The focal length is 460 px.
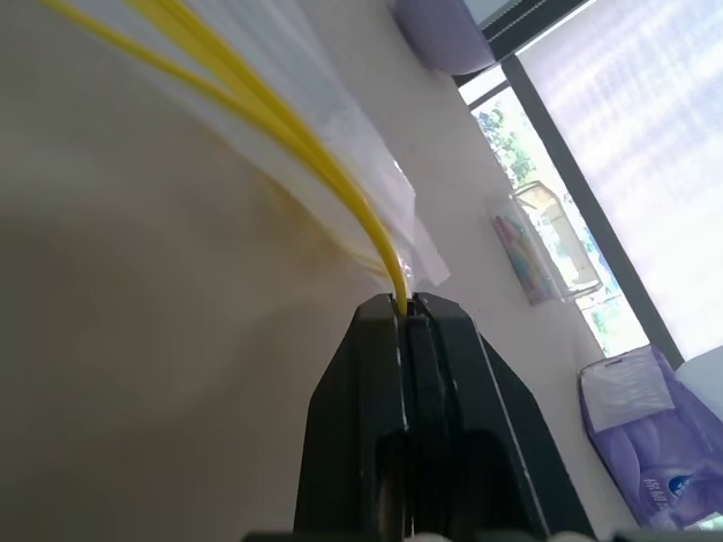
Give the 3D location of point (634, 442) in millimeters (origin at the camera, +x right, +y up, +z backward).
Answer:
(193, -121, -317)

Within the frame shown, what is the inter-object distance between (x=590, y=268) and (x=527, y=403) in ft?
1.441

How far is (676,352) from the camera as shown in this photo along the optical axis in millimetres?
779

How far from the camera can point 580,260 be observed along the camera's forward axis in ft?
1.521

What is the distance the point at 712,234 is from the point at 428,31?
0.650 m

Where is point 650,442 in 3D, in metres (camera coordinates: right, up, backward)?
(0.202, -0.120, -0.313)

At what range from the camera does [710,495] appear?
345 millimetres

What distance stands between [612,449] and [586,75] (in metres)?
0.727

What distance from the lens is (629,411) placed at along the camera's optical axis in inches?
12.80

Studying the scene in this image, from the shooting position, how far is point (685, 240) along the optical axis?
2.553ft

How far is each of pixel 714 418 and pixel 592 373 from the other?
88mm

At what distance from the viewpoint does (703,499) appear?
0.345 m

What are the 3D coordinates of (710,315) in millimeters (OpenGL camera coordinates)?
(598, -76, -770)

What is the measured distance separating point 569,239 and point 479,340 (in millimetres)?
442

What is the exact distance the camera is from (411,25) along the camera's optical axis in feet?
1.425

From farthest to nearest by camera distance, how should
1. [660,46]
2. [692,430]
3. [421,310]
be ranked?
[660,46]
[692,430]
[421,310]

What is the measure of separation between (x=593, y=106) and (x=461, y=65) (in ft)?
1.646

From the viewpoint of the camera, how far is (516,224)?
39.1 cm

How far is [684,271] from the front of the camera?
0.782m

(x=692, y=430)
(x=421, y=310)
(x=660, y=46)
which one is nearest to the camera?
(x=421, y=310)

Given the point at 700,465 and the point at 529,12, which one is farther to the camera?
the point at 529,12

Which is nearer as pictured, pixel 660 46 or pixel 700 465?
pixel 700 465

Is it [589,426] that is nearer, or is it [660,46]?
[589,426]
